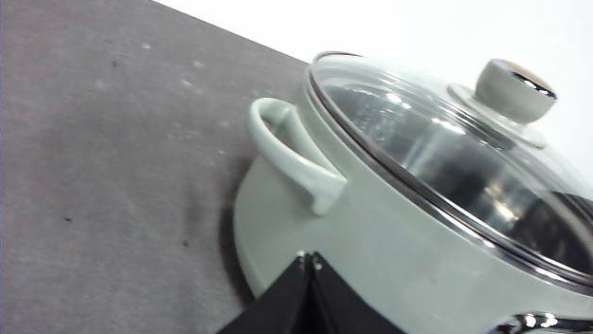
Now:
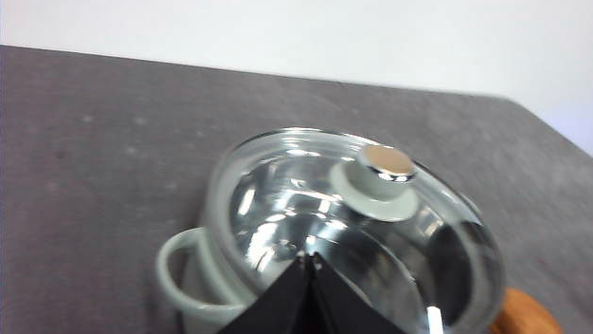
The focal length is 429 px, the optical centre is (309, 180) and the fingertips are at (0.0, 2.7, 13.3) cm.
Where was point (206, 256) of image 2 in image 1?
[300, 126]
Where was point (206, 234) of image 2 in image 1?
[298, 111]
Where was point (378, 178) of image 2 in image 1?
[521, 86]
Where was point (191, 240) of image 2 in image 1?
[282, 112]
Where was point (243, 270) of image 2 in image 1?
[358, 133]
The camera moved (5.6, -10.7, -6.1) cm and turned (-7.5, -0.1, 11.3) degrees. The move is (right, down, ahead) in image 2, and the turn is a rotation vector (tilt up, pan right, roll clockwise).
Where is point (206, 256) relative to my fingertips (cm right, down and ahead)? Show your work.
Same point in image 1: (300, 126)
Lens distortion: small
Corrected for the turn = (300, 126) rotated by (7.5, 0.1, -11.3) degrees = (284, 71)
Parallax in y = 71 - 256 = -185 px
Pixels from centre = 71 - 180 = -109 px
Depth = (focal length * move down - pixels from centre * move ahead) / parallax = (429 * (-10.7) - (-109) * (-6.1)) / (-185) = (-4590.3 - 664.9) / (-185) = -5255.2 / (-185) = 28.4 cm
Right of the camera = (x - centre x) * depth / focal length = (206 - 309) * 28.4 / 429 = -6.8 cm
Down from the camera = (y - centre y) * depth / focal length = (256 - 180) * 28.4 / 429 = 5.0 cm
From the fingertips = (right, down, depth) - fingertips = (-6.8, 5.0, 28.4) - (0.0, 2.7, 13.3) = (-6.8, 2.3, 15.1) cm
Between the fingers? no
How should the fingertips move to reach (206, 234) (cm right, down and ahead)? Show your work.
Same point in image 1: (298, 111)
Lens distortion: small
Corrected for the turn = (298, 111) rotated by (7.5, 0.1, -11.3) degrees = (279, 56)
Parallax in y = 56 - 234 = -178 px
Pixels from centre = 56 - 180 = -124 px
Depth = (focal length * move down - pixels from centre * move ahead) / parallax = (429 * (-10.7) - (-124) * (-6.1)) / (-178) = (-4590.3 - 756.4) / (-178) = -5346.7 / (-178) = 30.0 cm
Right of the camera = (x - centre x) * depth / focal length = (206 - 309) * 30.0 / 429 = -7.2 cm
Down from the camera = (y - centre y) * depth / focal length = (234 - 180) * 30.0 / 429 = 3.8 cm
From the fingertips = (right, down, depth) - fingertips = (-7.2, 3.8, 30.0) - (0.0, 2.7, 13.3) = (-7.2, 1.1, 16.7) cm
Between the fingers? no
